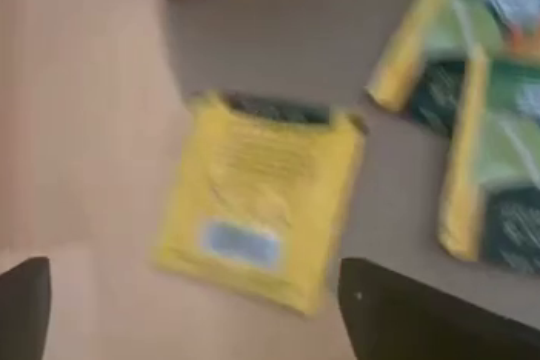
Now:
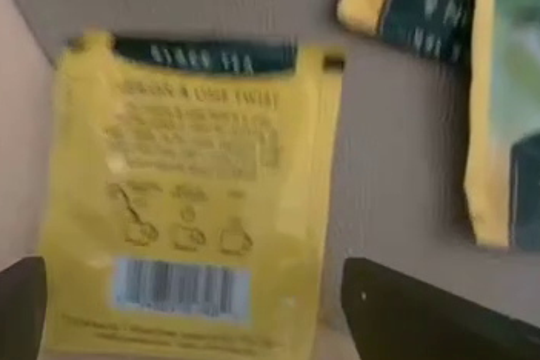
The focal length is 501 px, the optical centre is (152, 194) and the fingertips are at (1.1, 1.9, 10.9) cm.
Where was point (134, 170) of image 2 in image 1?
[225, 172]
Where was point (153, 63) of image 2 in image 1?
[243, 111]
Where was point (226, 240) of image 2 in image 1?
[274, 223]
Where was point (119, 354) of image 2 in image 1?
[198, 276]
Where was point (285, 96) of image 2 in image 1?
[321, 139]
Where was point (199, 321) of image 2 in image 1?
[248, 267]
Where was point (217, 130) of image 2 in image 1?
[277, 154]
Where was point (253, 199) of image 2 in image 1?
[293, 200]
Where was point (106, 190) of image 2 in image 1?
[208, 183]
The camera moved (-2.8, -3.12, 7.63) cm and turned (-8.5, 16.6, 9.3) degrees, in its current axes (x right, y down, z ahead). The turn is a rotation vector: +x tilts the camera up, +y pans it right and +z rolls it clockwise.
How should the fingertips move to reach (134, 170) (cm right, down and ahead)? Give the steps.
In image 1: (225, 172)
Lens distortion: small
Corrected for the turn = (225, 172) rotated by (8.5, -16.6, -9.3) degrees = (68, 96)
Disparity in y = 96 − 170 = -74 px
Pixels from centre = 96 − 194 = -98 px
Depth = (focal length × move down − pixels from centre × move ahead) ÷ disparity = (501 × (-3.12) − (-98) × 7.63) ÷ (-74) = (-1563.12 − (-747.74)) ÷ (-74) = -815.38 ÷ (-74) = 11.0 cm
Right of the camera = (x − centre x) × depth ÷ focal length = (134 − 152) × 11.0 ÷ 501 = -0.4 cm
Down from the camera = (y − centre y) × depth ÷ focal length = (170 − 194) × 11.0 ÷ 501 = -0.5 cm
From the fingertips = (right, down, depth) − fingertips = (-0.4, -0.5, 11.0) − (1.1, 1.9, 10.9) = (-1.5, -2.4, 0.1) cm
Would closing now pinch that exact spot? no
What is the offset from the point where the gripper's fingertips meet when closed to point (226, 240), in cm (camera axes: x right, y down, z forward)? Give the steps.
In image 1: (274, 223)
Lens distortion: small
Corrected for the turn = (274, 223) rotated by (8.5, -16.6, -9.3) degrees = (124, 141)
Disparity in x = 124 − 226 = -102 px
Pixels from centre = 124 − 152 = -28 px
Depth = (focal length × move right − pixels from centre × move ahead) ÷ disparity = (501 × (-2.8) − (-28) × 7.63) ÷ (-102) = (-1402.8 − (-213.64)) ÷ (-102) = -1189.16 ÷ (-102) = 11.7 cm
Right of the camera = (x − centre x) × depth ÷ focal length = (226 − 152) × 11.7 ÷ 501 = 1.7 cm
Down from the camera = (y − centre y) × depth ÷ focal length = (240 − 194) × 11.7 ÷ 501 = 1.1 cm
From the fingertips = (right, down, depth) − fingertips = (1.7, 1.1, 11.7) − (1.1, 1.9, 10.9) = (0.6, -0.8, 0.8) cm
Would closing now pinch that exact spot? maybe
